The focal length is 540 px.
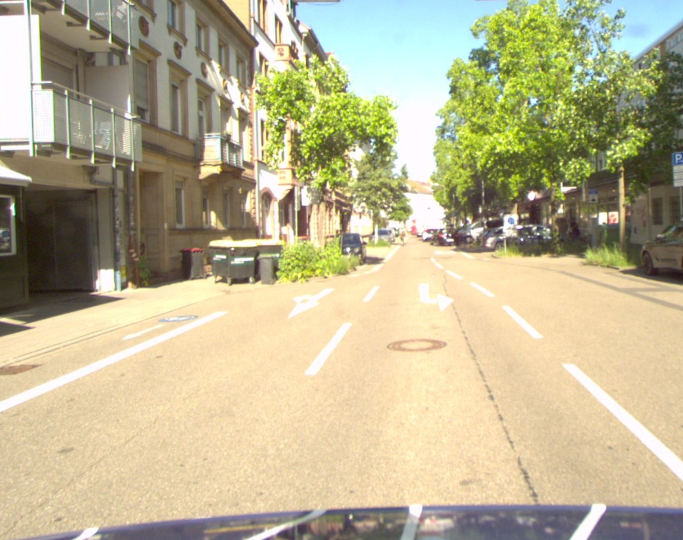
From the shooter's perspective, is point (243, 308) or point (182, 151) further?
point (182, 151)

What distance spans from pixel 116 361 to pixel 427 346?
4425 millimetres

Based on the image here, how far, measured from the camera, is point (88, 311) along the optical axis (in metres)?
12.9

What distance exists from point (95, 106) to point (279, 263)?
6941mm

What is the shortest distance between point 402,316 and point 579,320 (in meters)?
3.18

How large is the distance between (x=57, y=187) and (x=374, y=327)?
861 centimetres

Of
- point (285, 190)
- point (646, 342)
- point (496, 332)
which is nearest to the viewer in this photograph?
point (646, 342)

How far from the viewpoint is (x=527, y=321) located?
896 centimetres

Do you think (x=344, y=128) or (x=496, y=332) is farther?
(x=344, y=128)

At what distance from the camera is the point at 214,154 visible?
2038 cm

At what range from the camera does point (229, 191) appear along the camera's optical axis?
24.5 metres

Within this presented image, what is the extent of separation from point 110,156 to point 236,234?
1202cm

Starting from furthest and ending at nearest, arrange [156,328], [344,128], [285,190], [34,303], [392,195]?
[392,195], [285,190], [344,128], [34,303], [156,328]

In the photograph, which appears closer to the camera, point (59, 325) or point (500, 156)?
point (59, 325)

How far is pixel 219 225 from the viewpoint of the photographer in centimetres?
2282

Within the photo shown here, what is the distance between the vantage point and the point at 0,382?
770cm

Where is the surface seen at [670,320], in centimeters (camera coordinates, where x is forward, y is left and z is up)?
(846, -556, -87)

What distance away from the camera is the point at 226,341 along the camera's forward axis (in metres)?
9.07

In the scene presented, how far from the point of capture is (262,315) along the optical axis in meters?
11.6

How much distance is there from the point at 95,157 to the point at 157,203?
5847 millimetres

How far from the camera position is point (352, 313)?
11.0 m

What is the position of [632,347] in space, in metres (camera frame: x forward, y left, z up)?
(6.81, -3.92, -1.04)

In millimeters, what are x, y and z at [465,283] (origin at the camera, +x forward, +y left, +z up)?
(15305, -3685, -373)
